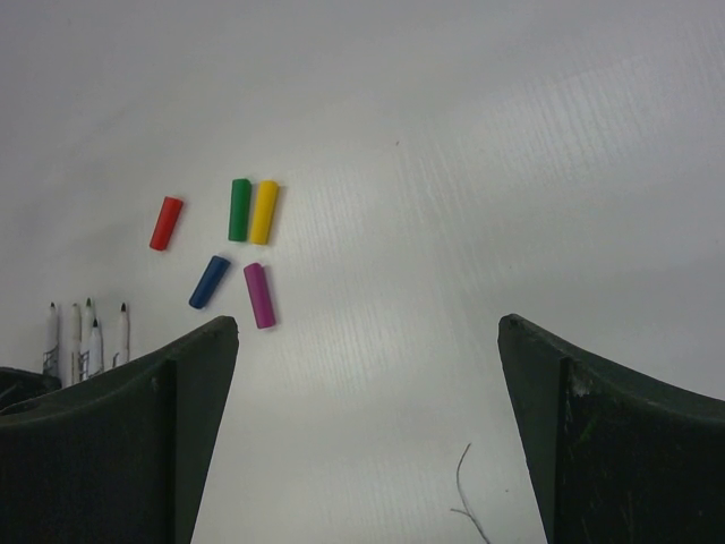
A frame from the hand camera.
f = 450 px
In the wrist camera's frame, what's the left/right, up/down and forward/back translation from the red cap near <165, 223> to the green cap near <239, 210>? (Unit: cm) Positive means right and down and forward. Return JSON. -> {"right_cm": 6.3, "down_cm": -0.5, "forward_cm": -2.9}
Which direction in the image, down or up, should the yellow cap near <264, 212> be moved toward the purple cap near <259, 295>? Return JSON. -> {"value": "down"}
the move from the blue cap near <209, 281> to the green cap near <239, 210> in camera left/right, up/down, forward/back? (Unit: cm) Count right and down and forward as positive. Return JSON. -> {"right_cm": 2.3, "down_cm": -4.8, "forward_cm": -0.8}
